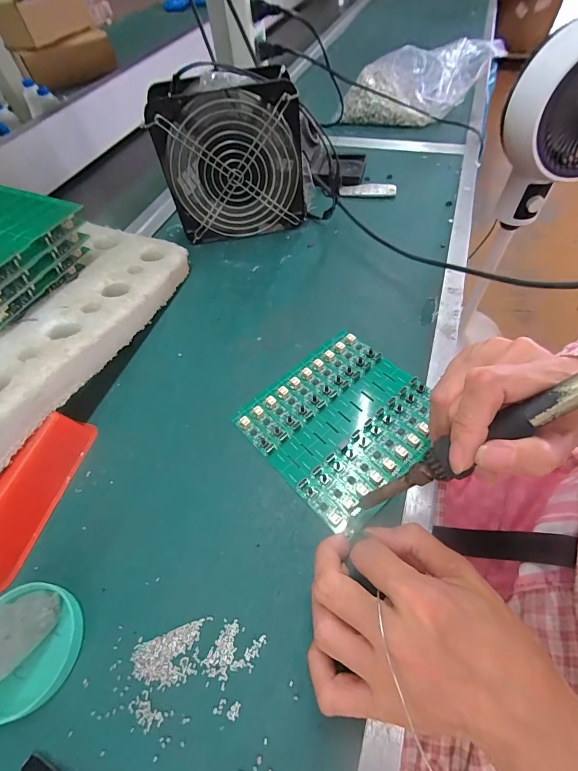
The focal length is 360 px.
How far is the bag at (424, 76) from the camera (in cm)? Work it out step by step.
Edge pixels: (360, 73), (505, 54)
Actual size ≈ 23.3 cm
Size in pixels = sqrt((505 - 360)^2 + (73 - 54)^2) = 146 px
Distance = focal length * actual size / size in pixels = 360 * 23.3 / 146 = 57.5 cm
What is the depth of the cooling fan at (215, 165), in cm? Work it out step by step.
Edge pixels: (245, 70), (245, 237)
Actual size ≈ 19.0 cm
Size in pixels = 237 - 70 = 167 px
Distance = focal length * actual size / size in pixels = 360 * 19.0 / 167 = 41.0 cm
